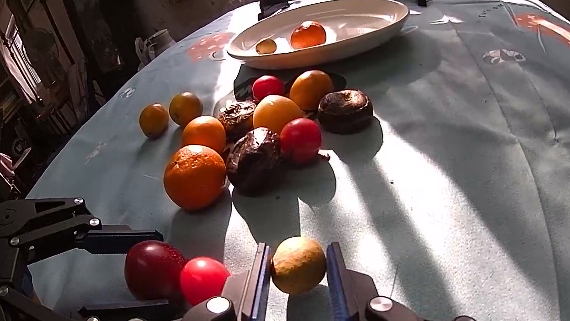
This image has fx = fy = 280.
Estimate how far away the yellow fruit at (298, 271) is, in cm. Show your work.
True size ≈ 2.6 cm
Endpoints: (298, 236), (298, 294)
Apparent size = 294 - 236 = 58 px
Distance = focal length · true size / apparent size = 280 · 2.6 / 58 = 12.6 cm
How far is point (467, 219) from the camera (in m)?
0.128
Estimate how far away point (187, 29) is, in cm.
135.5
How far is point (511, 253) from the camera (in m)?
0.106
